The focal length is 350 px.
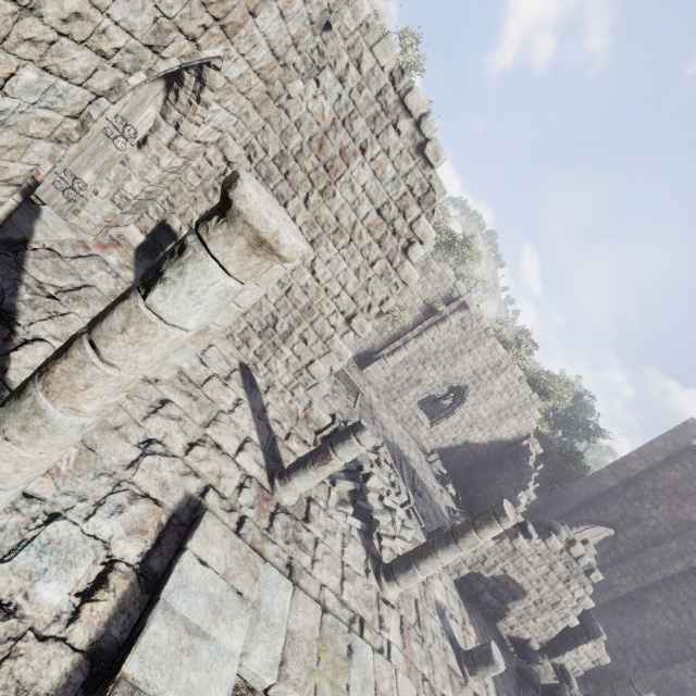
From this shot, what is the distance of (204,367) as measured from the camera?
749cm

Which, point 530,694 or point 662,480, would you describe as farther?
point 662,480

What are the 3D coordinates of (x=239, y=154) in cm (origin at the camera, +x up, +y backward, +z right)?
(415, -748, -232)

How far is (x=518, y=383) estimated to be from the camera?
19688mm

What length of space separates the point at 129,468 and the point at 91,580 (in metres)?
1.38

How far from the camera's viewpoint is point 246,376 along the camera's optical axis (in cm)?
869

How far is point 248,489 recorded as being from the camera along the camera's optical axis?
6.29m

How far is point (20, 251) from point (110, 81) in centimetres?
304

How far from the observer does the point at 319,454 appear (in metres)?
6.68

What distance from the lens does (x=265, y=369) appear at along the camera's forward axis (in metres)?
9.27

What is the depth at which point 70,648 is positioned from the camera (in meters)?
3.16

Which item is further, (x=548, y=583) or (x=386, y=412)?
(x=386, y=412)

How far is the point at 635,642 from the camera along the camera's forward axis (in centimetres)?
1795

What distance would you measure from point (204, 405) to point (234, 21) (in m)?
6.08

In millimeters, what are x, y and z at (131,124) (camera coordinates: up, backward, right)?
(3846, -5988, -3733)

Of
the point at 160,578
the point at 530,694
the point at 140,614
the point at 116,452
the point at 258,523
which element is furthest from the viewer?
the point at 530,694

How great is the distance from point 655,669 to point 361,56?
92.0 feet

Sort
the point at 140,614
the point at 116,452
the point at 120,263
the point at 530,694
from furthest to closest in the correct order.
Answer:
the point at 530,694
the point at 120,263
the point at 116,452
the point at 140,614

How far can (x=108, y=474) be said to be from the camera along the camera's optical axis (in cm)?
442

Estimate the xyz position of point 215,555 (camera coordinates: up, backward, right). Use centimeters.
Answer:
(-272, -457, -173)

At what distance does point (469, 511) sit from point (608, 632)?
9529 millimetres

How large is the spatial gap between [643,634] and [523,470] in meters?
9.78

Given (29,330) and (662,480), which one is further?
(662,480)
